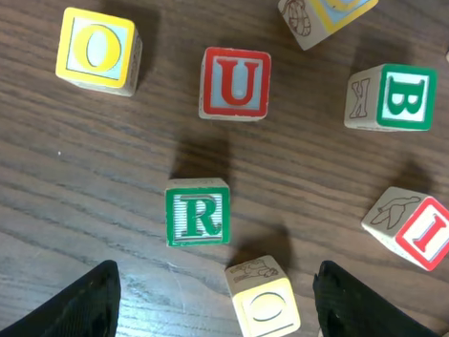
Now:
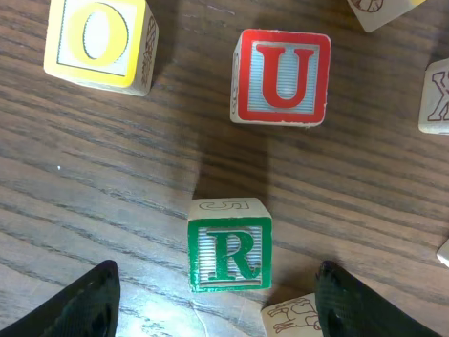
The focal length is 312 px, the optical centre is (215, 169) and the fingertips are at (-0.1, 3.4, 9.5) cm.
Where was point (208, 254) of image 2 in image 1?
[181, 216]
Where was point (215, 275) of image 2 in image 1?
[186, 232]
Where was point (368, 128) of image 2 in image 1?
[306, 123]
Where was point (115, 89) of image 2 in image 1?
[108, 90]
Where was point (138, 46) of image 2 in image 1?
[128, 57]
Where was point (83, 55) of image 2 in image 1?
[86, 63]
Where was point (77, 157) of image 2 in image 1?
[75, 144]
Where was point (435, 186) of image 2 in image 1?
[358, 170]
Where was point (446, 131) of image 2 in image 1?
[360, 125]
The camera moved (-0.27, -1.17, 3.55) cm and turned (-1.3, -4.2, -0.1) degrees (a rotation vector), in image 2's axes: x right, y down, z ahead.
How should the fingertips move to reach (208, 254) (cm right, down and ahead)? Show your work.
Same point in image 1: (181, 216)
Lens distortion: small
Without the rotation = (181, 216) rotated by (1.3, 4.2, 0.1) degrees = (204, 209)
Disparity in y = 209 − 254 = -45 px
Pixels from centre = 209 − 169 = 40 px
Depth = (focal length × move down − pixels from centre × move ahead) / disparity = (312 × (-1.17) − 40 × 3.55) / (-45) = (-365.04 − 142) / (-45) = -507.04 / (-45) = 11.3 cm
Right of the camera = (x − centre x) × depth / focal length = (208 − 215) × 11.3 / 312 = -0.3 cm
Down from the camera = (y − centre y) × depth / focal length = (254 − 169) × 11.3 / 312 = 3.1 cm
Offset = (right, down, depth) − fingertips = (-0.3, 3.1, 11.3) − (-0.1, 3.4, 9.5) = (-0.2, -0.3, 1.8) cm
Between the fingers? no
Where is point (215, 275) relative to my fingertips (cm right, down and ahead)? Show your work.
Same point in image 1: (186, 232)
Lens distortion: small
Without the rotation = (186, 232) rotated by (1.3, 4.2, 0.1) degrees = (209, 224)
Disparity in y = 224 − 275 = -51 px
Pixels from centre = 224 − 169 = 55 px
Depth = (focal length × move down − pixels from centre × move ahead) / disparity = (312 × (-1.17) − 55 × 3.55) / (-51) = (-365.04 − 195.25) / (-51) = -560.29 / (-51) = 11.0 cm
Right of the camera = (x − centre x) × depth / focal length = (215 − 215) × 11.0 / 312 = 0.0 cm
Down from the camera = (y − centre y) × depth / focal length = (275 − 169) × 11.0 / 312 = 3.7 cm
Offset = (right, down, depth) − fingertips = (0.0, 3.7, 11.0) − (-0.1, 3.4, 9.5) = (0.1, 0.3, 1.5) cm
Between the fingers? maybe
